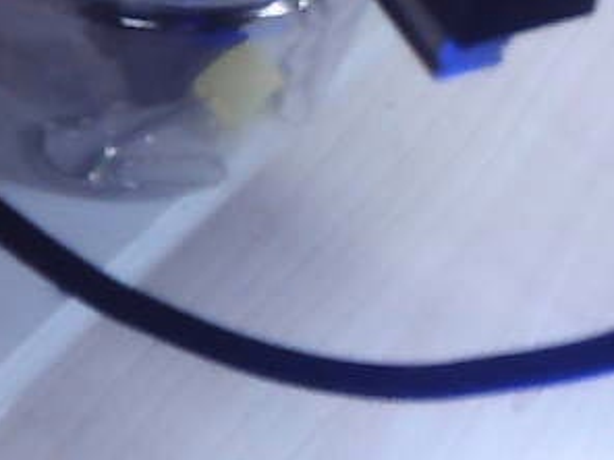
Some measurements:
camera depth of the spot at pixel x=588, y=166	30.3 centimetres
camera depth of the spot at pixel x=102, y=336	24.0 centimetres
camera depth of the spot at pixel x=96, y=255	18.6 centimetres
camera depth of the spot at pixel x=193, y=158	19.9 centimetres
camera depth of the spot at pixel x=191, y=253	25.5 centimetres
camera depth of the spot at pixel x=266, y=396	24.3 centimetres
